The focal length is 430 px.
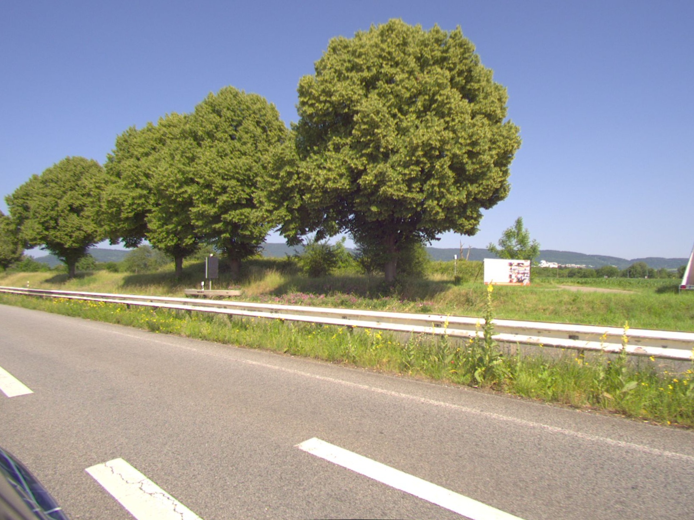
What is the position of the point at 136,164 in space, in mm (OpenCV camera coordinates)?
(-18232, -8058, 38106)

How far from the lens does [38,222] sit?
57.2 metres

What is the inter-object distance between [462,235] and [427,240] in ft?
8.40

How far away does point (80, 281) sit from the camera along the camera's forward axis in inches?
2432

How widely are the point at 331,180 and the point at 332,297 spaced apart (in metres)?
8.94

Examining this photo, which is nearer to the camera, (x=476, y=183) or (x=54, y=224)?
(x=476, y=183)

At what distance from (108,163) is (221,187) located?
17.3 meters

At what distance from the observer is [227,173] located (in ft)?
102

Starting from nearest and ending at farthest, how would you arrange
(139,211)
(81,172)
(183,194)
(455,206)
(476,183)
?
(455,206) < (476,183) < (183,194) < (139,211) < (81,172)

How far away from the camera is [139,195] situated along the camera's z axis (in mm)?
37262

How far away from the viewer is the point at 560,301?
18.7m

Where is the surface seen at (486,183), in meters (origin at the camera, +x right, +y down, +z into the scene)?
(6.32, -3.38, 19.41)

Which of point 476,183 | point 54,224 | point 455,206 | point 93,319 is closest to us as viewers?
point 93,319

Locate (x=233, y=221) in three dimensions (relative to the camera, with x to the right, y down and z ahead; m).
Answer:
(-8.12, -2.68, 31.32)

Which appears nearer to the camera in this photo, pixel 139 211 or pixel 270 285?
pixel 270 285

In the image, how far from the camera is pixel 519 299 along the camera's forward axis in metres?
20.7

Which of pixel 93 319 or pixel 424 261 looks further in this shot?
pixel 424 261

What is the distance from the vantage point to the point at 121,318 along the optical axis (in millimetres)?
12903

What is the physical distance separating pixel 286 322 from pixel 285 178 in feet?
51.9

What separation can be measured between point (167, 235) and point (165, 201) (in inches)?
166

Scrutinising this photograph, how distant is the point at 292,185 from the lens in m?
24.0

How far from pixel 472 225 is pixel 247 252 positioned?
73.4 ft

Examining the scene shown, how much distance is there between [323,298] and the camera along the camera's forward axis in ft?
78.0
